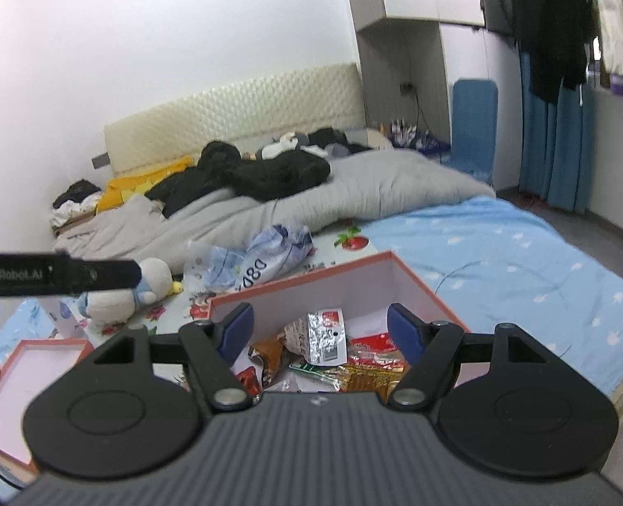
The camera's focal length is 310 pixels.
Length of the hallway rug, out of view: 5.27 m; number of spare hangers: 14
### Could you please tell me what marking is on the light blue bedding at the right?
Small white patches

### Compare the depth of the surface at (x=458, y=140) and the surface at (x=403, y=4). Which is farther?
From the camera's viewpoint, the farther of the surface at (x=458, y=140) and the surface at (x=403, y=4) is the surface at (x=458, y=140).

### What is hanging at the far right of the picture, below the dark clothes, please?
A blue curtain

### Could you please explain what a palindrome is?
A palindrome is a word or phrase that reads the same forwards and backwards.

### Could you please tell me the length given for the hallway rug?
5.27 m

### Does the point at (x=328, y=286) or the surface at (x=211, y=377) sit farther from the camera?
Checking the point at (x=328, y=286) against the surface at (x=211, y=377), the farther from the camera turns out to be the point at (x=328, y=286).

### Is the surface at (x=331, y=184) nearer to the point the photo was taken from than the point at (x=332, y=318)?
No.

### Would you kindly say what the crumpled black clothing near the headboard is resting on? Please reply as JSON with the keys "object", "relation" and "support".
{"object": "black clothing", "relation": "on", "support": "grey quilt"}

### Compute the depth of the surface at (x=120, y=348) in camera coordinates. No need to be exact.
Relative to the camera, the surface at (x=120, y=348) sits at a depth of 74 millimetres.

